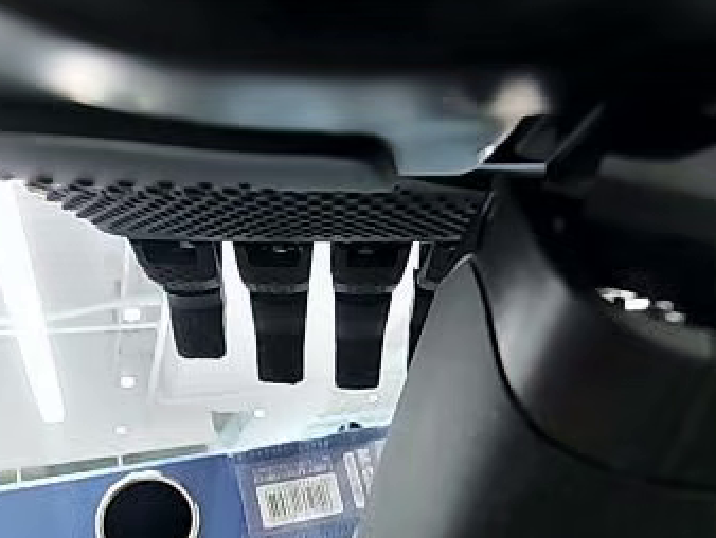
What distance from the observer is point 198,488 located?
8.06 inches

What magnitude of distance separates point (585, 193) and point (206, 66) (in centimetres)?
3.2

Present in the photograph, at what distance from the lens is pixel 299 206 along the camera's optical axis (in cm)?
8.4

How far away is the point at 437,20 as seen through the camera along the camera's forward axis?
0.050m

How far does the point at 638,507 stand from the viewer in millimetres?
54

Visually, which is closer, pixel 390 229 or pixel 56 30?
pixel 56 30

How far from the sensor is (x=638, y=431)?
2.06 inches

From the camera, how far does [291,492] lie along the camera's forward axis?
0.695ft

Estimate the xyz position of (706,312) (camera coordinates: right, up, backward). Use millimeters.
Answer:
(32, -4, -60)

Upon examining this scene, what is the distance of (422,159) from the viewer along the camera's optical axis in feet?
0.211

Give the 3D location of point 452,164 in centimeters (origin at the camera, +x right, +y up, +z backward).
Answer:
(0.9, 1.0, -6.5)

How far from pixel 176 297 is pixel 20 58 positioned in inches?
3.74

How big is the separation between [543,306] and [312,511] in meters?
0.177

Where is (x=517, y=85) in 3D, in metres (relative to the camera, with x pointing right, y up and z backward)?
(0.013, 0.014, -0.054)

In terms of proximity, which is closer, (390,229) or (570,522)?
(570,522)

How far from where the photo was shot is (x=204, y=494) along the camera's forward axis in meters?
0.204

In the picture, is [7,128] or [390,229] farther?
[390,229]

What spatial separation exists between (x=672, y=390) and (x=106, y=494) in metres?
0.193

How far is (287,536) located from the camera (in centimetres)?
20.2
